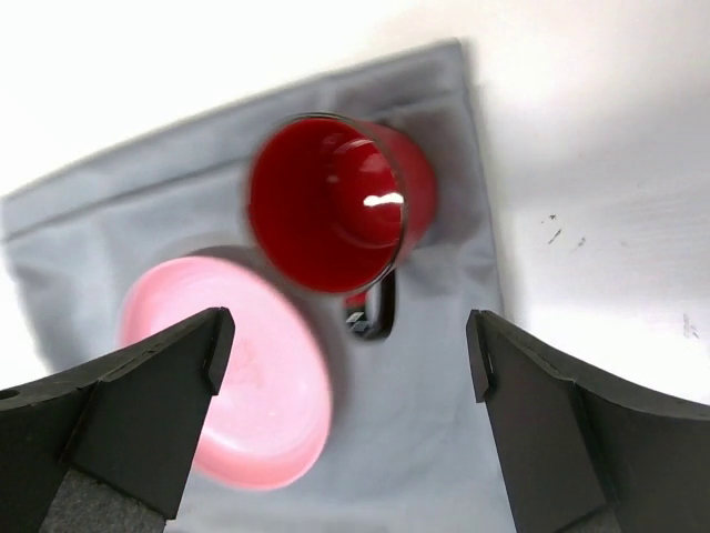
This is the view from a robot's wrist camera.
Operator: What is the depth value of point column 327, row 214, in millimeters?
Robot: 287 millimeters
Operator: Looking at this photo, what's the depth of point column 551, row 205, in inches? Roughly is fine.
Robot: 10 inches
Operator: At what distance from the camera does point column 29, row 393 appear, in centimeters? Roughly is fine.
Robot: 8 centimeters
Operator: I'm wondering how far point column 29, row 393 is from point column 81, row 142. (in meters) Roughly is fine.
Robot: 0.36 meters
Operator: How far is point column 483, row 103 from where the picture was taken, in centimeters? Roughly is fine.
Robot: 25 centimeters
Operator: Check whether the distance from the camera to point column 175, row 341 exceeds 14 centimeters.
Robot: No
